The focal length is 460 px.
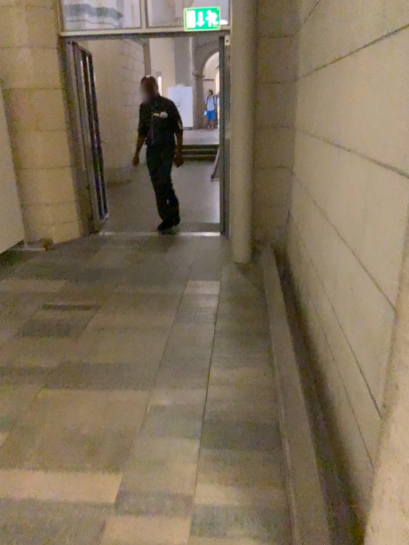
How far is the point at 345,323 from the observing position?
6.62ft

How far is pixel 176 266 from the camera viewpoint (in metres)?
4.39

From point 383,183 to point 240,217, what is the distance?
284 centimetres

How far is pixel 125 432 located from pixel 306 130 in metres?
2.29

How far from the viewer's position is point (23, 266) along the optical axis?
443 centimetres

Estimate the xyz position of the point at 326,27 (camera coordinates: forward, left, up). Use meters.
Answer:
(2.46, -0.66, 1.29)

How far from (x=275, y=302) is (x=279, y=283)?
48cm

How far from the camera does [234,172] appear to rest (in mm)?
4180

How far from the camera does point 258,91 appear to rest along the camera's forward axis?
15.3 ft

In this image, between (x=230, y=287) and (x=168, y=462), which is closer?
(x=168, y=462)

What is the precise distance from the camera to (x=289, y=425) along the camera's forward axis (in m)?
2.14

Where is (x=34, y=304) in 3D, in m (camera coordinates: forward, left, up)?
(3.60, 1.33, -0.30)

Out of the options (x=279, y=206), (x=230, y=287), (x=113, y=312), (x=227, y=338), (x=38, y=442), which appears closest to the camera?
(x=38, y=442)

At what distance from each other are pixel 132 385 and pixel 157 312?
961mm

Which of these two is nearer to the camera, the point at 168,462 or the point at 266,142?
the point at 168,462

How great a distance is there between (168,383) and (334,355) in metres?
0.91

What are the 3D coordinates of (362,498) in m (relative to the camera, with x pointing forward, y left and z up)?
(1.80, -0.62, -0.91)

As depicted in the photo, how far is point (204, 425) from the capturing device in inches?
86.0

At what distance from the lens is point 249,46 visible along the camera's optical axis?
386cm

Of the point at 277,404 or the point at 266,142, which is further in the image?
the point at 266,142

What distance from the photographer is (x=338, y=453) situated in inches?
82.2

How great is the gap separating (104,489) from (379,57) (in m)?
1.89

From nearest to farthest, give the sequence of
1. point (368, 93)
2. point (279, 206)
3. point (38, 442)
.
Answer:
point (368, 93) < point (38, 442) < point (279, 206)
